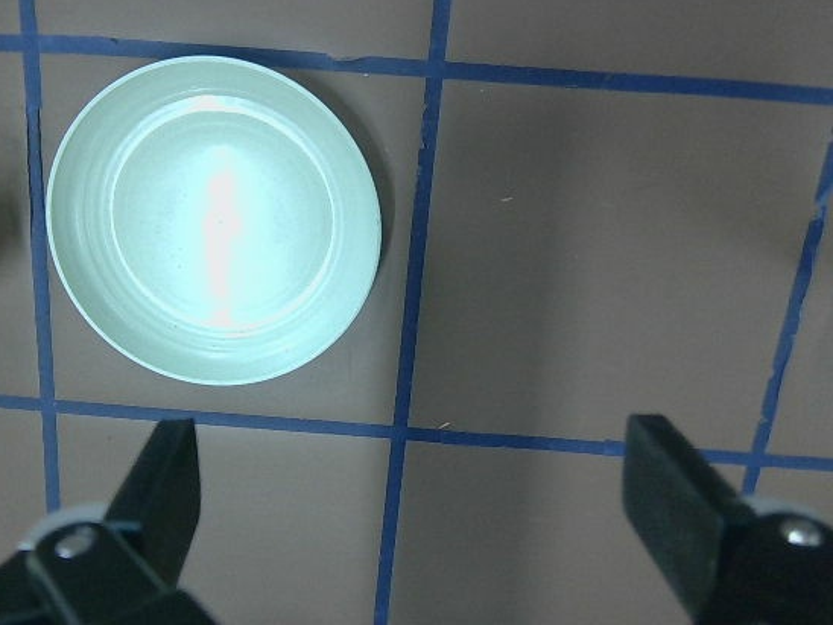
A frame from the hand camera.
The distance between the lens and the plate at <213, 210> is 42.8 centimeters.
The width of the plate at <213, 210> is 19.3 centimeters.
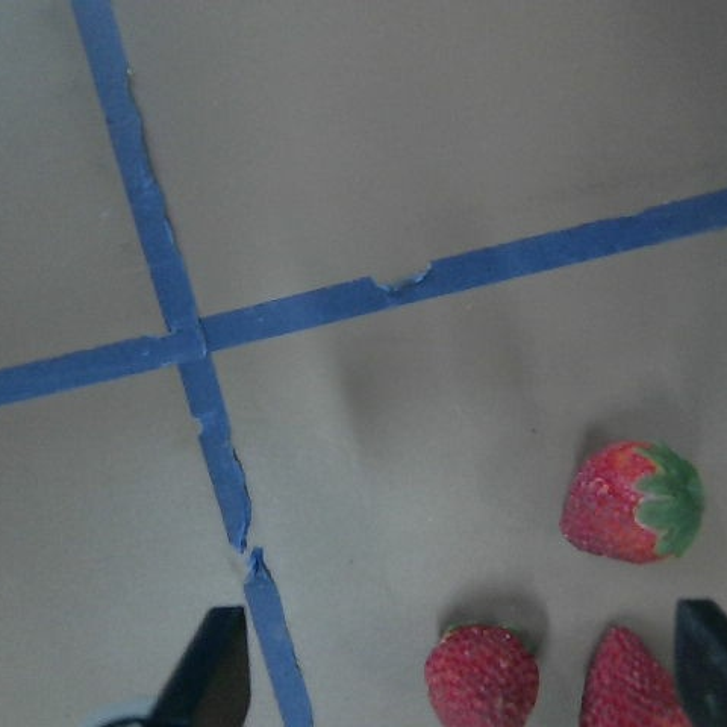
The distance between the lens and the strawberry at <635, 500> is 17.0 centimeters.
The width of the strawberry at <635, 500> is 3.1 centimeters.
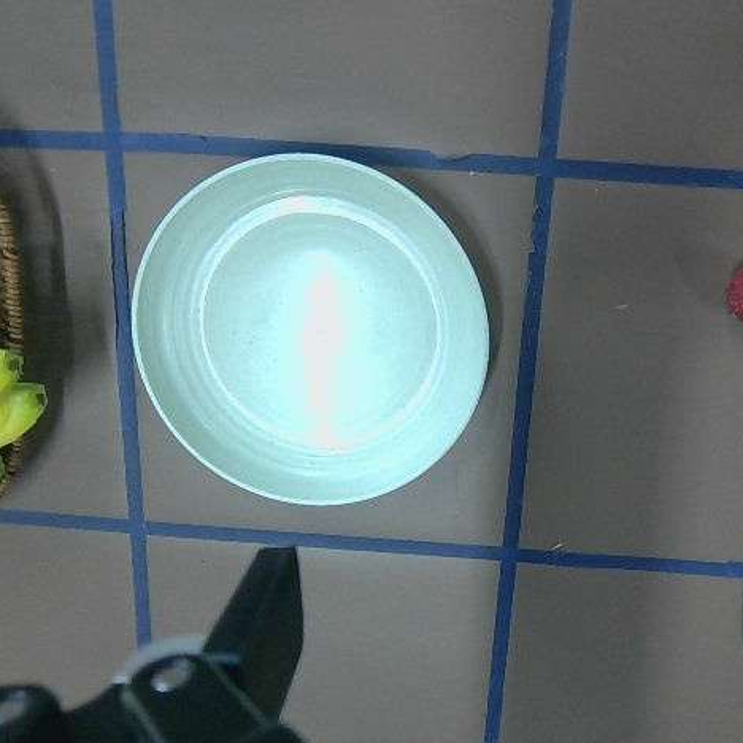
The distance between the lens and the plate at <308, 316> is 41.9 centimeters.
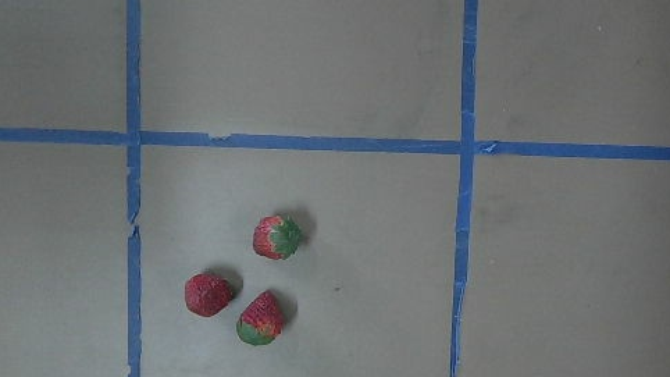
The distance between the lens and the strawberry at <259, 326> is 45.1 centimeters.
